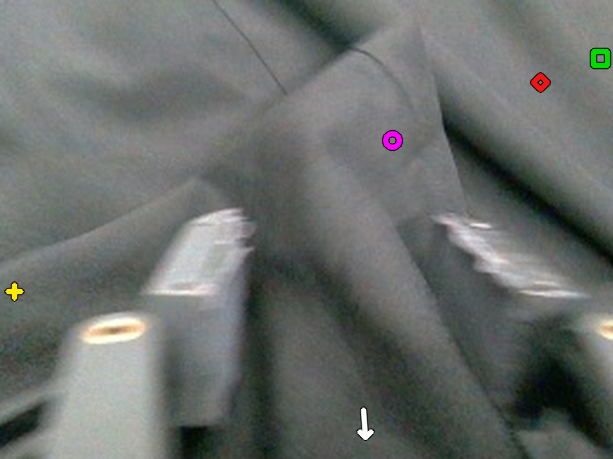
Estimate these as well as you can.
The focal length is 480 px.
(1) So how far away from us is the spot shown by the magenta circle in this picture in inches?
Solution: 5.5
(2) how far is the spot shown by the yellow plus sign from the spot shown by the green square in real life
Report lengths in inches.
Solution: 8.3
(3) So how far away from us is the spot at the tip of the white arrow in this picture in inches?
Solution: 3.6
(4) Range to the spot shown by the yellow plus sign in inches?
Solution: 3.5
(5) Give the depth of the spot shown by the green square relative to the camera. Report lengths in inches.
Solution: 7.5
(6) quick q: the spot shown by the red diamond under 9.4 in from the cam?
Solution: Yes.
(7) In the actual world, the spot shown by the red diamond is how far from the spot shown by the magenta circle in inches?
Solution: 3.3
